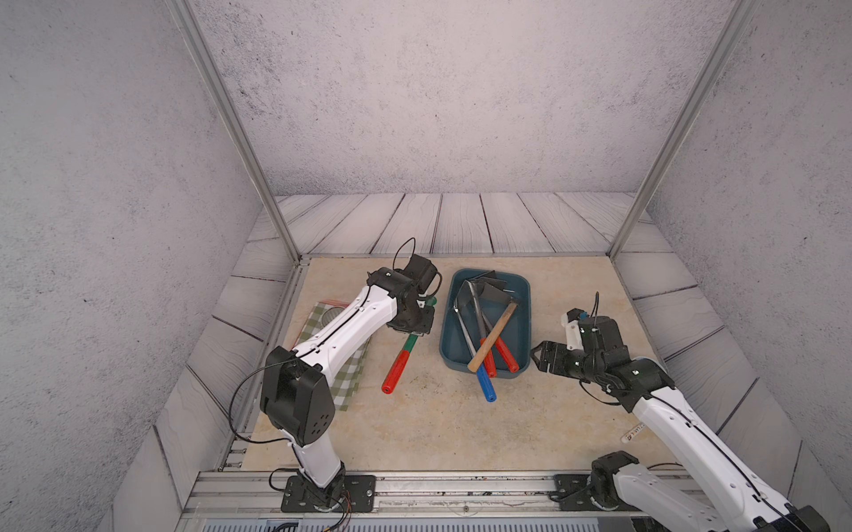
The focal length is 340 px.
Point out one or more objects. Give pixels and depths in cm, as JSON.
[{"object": "aluminium front rail", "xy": [484, 500], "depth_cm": 74.0}]
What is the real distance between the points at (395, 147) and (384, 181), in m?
0.117
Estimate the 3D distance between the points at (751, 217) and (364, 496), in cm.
104.2
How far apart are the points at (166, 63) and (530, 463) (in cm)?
117.4
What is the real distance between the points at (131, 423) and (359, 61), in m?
0.881
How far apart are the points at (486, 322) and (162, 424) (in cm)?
77.1
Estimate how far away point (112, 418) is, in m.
0.564
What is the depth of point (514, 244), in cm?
124.5
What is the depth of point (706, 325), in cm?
84.8
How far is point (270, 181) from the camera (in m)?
1.036
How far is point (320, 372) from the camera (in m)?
0.461
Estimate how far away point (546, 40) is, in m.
0.770
